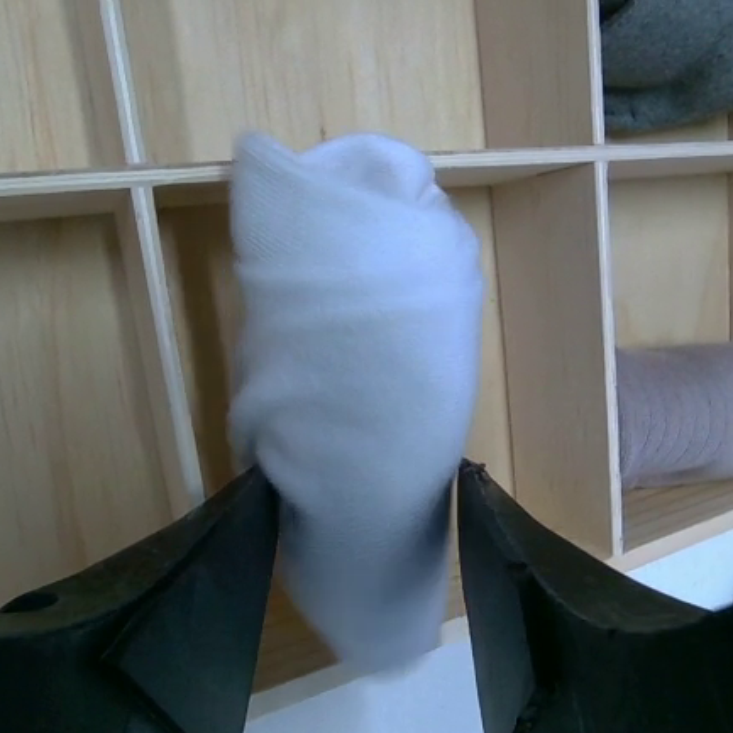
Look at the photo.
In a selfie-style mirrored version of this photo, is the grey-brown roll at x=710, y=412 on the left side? Yes.
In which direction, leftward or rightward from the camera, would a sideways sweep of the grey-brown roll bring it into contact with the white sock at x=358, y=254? Leftward.
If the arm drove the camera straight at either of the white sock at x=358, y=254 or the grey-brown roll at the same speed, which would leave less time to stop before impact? The white sock.
